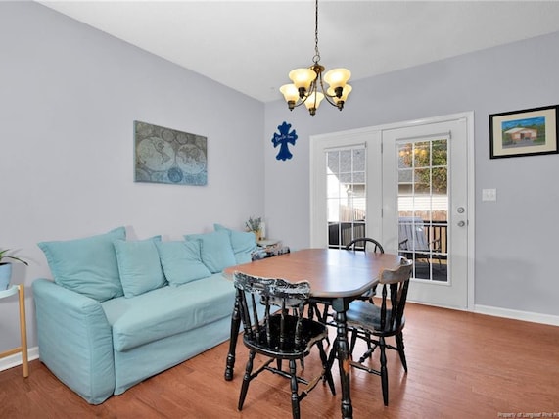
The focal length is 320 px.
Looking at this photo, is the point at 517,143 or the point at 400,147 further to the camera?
the point at 400,147

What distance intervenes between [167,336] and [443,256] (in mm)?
2843

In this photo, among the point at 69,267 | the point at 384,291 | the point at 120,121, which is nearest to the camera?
the point at 384,291

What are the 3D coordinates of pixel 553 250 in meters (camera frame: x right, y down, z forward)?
(2.53, 0.37, 2.84)

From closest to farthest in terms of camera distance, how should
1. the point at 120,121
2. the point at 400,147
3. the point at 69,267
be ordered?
the point at 69,267 → the point at 120,121 → the point at 400,147

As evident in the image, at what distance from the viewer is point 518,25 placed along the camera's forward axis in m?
2.69

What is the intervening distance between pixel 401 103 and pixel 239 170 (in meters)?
2.19

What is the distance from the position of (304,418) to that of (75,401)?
1351 millimetres

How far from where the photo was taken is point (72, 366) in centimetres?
197

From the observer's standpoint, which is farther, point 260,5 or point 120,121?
point 120,121

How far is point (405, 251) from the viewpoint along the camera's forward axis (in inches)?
142

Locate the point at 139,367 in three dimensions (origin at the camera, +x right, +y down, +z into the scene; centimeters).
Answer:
(-89, 101, 205)

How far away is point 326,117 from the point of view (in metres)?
4.16

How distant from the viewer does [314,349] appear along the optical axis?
8.25ft

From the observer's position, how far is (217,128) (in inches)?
156

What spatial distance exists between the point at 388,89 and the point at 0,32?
3516 mm

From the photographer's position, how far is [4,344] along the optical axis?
90.5 inches

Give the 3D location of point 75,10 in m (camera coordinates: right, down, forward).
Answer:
(-1.59, -1.56, 2.52)

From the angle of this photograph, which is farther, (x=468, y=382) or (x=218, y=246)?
(x=218, y=246)

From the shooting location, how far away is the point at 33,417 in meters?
1.77

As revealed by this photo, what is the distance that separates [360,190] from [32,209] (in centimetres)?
323

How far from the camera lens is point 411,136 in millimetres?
3529

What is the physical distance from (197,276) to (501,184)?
3.07 meters
